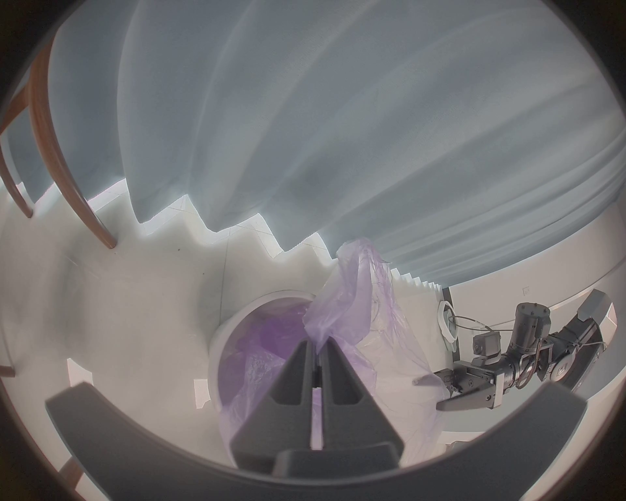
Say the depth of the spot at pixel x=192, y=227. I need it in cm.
38.4 cm

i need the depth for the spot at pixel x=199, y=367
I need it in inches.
11.1 in

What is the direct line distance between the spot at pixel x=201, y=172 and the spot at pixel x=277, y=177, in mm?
156 mm

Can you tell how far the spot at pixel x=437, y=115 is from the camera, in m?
0.169 m

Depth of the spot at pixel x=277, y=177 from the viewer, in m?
0.338 m

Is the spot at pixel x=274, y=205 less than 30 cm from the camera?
No

